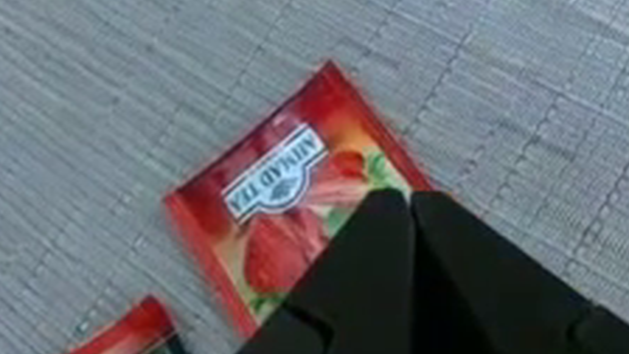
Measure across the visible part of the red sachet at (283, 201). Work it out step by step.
Real size ≈ 6.4 cm
Edge pixels: (204, 268), (379, 123)
Size in the image = sqrt((379 - 204)^2 + (268 - 123)^2) = 227 px
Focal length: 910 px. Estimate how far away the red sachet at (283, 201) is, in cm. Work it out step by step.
Depth = focal length * real size / size in the image = 910 * 6.4 / 227 = 25.7 cm
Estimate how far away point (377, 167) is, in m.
0.246
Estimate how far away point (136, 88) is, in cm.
28.6
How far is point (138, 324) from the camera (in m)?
0.254
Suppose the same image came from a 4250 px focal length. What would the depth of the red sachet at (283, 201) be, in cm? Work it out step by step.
Depth = focal length * real size / size in the image = 4250 * 6.4 / 227 = 119.8 cm
